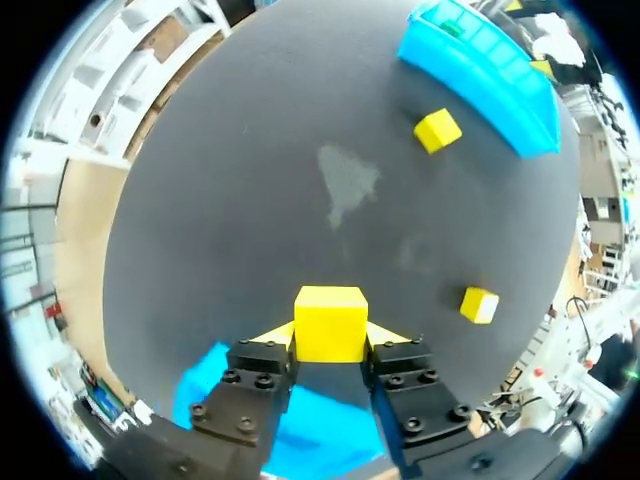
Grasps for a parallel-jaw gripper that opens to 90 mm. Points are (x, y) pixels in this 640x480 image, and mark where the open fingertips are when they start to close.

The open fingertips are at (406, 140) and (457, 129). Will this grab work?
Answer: Yes

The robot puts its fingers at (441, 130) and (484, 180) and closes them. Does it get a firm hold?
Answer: No

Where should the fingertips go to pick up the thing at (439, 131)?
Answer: [[407, 108], [458, 159]]

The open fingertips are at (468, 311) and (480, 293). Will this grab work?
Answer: No

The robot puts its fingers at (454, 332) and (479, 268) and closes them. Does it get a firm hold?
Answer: Yes

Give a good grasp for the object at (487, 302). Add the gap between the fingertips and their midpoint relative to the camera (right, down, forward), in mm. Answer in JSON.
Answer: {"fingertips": [[459, 324], [488, 280]], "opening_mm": 61, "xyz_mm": [165, 66, 192]}

